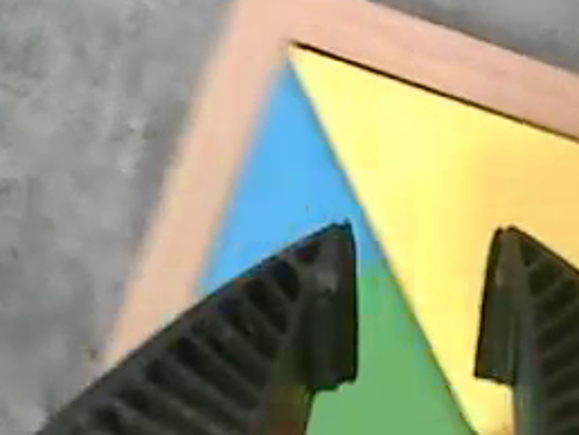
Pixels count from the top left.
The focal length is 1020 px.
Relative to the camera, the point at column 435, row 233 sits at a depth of 16.7 cm.
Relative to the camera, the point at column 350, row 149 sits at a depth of 16.8 cm.
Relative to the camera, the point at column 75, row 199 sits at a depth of 17.8 cm.
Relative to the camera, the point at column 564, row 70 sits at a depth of 16.1 cm.
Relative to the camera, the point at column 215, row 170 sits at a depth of 17.3 cm.
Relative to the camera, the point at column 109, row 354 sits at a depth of 18.1 cm.
